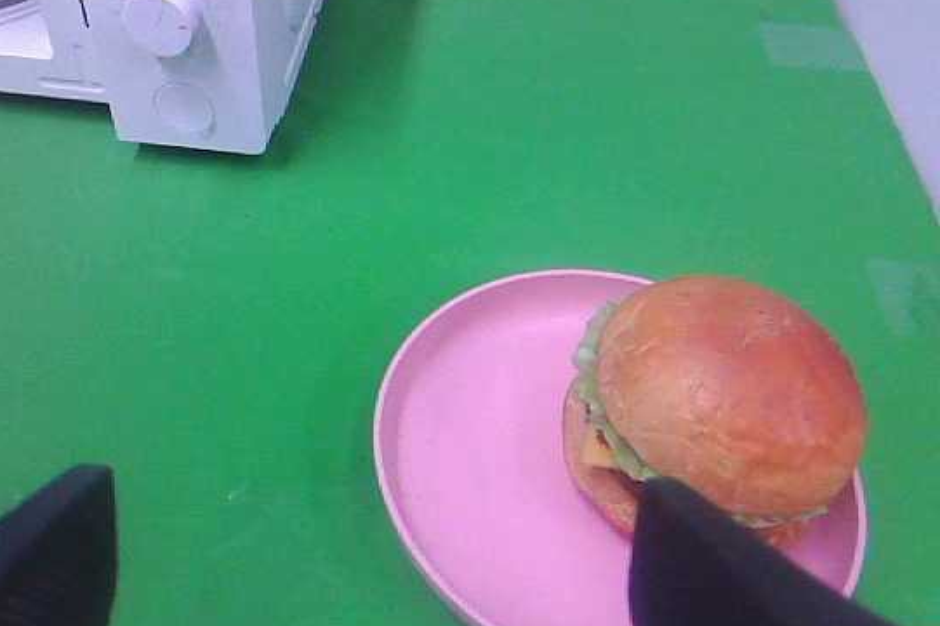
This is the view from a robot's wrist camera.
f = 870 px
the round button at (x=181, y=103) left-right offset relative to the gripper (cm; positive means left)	+10.7
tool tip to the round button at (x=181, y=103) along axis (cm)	40.5
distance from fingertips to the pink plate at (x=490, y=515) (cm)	27.1
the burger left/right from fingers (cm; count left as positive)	-11.9
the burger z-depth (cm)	31.1
